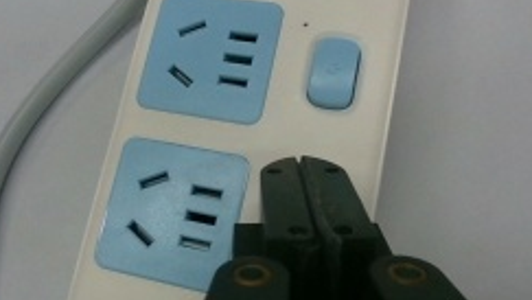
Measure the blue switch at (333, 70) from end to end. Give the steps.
Actual size ≈ 1.9 cm
Opposite edges: (327, 109), (339, 37)
Size in pixels = √((339 − 327)² + (109 − 37)²) = 73 px
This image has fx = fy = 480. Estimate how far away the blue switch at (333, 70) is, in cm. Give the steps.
Depth = focal length × actual size ÷ size in pixels = 480 × 1.9 ÷ 73 = 12.5 cm
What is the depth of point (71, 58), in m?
0.162
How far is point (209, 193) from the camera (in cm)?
12.0
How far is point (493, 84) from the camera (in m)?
0.142
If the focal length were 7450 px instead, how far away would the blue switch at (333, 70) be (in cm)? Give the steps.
Depth = focal length × actual size ÷ size in pixels = 7450 × 1.9 ÷ 73 = 193.9 cm
